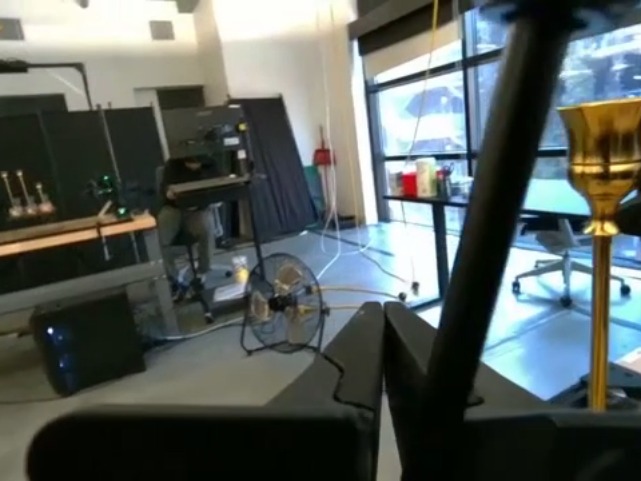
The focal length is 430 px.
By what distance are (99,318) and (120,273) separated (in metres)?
0.318

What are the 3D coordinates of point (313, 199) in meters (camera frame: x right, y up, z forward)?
(-0.089, 0.525, 5.613)

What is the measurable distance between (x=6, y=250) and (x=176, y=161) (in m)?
1.133

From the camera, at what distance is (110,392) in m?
2.346

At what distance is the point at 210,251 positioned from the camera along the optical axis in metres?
3.327

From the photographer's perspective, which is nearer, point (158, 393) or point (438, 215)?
point (158, 393)

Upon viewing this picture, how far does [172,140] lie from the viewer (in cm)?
292.1

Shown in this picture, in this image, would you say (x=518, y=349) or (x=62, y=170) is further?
(x=62, y=170)

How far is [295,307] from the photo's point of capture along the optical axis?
7.637ft

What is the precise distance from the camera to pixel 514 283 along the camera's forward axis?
9.870ft

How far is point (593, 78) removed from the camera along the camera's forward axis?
2956 mm

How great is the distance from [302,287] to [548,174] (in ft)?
7.408

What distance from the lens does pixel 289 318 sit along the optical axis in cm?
236.2

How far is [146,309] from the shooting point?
282.4 centimetres

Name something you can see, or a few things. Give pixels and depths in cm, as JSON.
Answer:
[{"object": "slanting black rod", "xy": [494, 201], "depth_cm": 5.3}]

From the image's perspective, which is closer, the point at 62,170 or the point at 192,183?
the point at 192,183

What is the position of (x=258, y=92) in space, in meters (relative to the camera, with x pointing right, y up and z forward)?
(-0.714, 1.707, 5.046)

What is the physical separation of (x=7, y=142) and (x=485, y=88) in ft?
13.676
